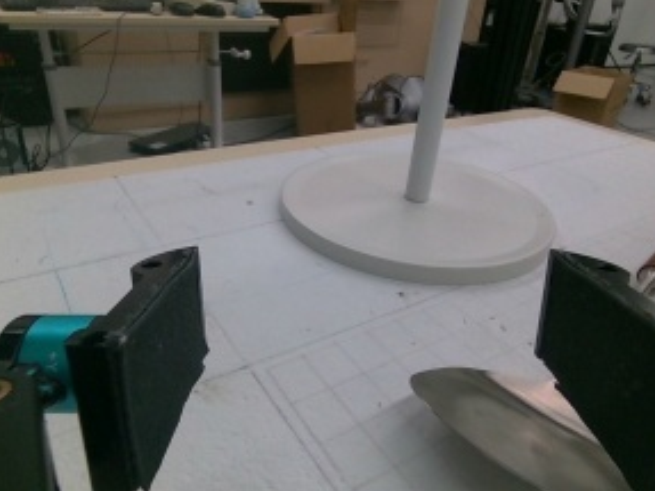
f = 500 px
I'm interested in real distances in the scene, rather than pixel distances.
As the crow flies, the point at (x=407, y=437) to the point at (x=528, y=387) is 55 millimeters.
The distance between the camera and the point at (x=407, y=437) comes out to 206 millimeters.
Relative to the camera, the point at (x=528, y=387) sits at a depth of 208 millimeters.
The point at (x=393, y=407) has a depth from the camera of 219 millimeters.
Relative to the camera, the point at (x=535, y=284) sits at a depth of 316 millimeters.
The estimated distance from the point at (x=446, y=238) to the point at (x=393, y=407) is 150 millimeters.
